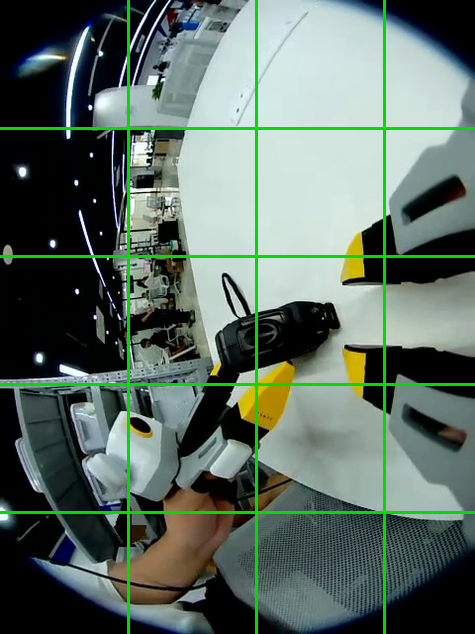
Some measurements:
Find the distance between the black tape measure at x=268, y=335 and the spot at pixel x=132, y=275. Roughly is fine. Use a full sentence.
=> The distance separating the black tape measure at x=268, y=335 and the spot at pixel x=132, y=275 is roughly 6195 millimetres.
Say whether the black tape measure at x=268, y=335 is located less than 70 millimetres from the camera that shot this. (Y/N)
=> N.
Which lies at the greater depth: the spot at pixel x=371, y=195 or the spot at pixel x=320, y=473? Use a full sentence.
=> From the camera's viewpoint, the farther of the spot at pixel x=371, y=195 and the spot at pixel x=320, y=473 is the spot at pixel x=320, y=473.
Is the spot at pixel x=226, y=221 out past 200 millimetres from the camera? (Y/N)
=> Y.
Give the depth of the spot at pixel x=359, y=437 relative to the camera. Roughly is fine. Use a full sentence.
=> In camera coordinates, the spot at pixel x=359, y=437 has a depth of 144 millimetres.
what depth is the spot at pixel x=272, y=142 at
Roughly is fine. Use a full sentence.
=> The estimated depth of the spot at pixel x=272, y=142 from the camera is 192 millimetres.
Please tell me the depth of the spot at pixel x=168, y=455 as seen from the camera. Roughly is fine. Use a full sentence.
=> Along the camera's viewing axis, the spot at pixel x=168, y=455 is 140 millimetres out.
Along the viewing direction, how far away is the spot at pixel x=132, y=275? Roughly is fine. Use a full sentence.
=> The range from the camera to the spot at pixel x=132, y=275 is 5321 millimetres.
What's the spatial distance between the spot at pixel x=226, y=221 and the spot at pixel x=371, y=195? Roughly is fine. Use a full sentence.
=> The direct distance between the spot at pixel x=226, y=221 and the spot at pixel x=371, y=195 works out to 277 millimetres.
